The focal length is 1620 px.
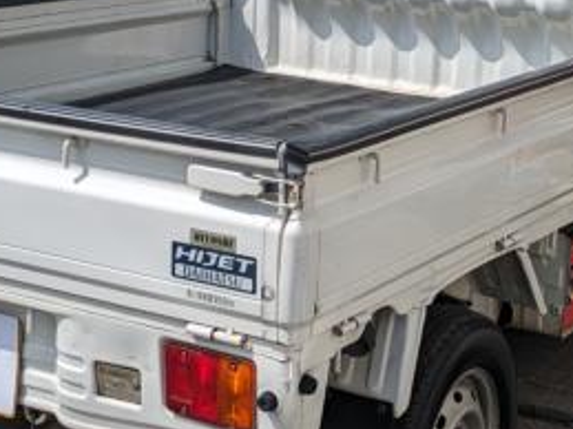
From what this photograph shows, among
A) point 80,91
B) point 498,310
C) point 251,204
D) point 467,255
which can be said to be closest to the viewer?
point 251,204

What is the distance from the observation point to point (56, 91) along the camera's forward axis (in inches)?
221

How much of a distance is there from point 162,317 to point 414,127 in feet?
2.32

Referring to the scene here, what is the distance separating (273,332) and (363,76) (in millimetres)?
3167

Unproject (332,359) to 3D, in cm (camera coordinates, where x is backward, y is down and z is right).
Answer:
(-362, 32, 10)

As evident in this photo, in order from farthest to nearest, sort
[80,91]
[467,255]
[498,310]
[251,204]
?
[80,91]
[498,310]
[467,255]
[251,204]

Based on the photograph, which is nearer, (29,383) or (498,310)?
(29,383)

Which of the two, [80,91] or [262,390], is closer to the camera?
[262,390]

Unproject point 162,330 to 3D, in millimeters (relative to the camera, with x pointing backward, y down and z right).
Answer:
(-3476, 247, -265)

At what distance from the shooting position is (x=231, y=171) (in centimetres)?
329

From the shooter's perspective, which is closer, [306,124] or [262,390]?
[262,390]

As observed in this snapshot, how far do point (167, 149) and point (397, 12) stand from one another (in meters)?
3.01

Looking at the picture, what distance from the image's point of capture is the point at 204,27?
645 centimetres

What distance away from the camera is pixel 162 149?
3382 millimetres

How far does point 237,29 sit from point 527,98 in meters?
2.51

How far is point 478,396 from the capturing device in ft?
14.1

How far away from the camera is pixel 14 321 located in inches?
148

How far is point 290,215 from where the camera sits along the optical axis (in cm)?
325

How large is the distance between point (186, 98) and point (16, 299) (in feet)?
7.69

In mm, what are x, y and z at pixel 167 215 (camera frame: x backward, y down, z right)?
(-3392, 2, -250)

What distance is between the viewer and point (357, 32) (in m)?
6.32

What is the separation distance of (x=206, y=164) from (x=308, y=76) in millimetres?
3145

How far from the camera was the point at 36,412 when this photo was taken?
3839 millimetres
